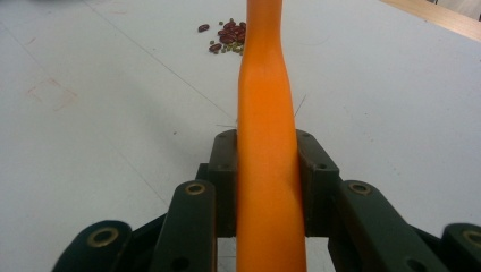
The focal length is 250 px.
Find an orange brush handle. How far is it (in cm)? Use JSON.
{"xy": [271, 246], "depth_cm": 7.4}
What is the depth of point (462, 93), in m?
0.258
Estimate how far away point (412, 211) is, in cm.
19.1
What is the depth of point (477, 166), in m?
0.214
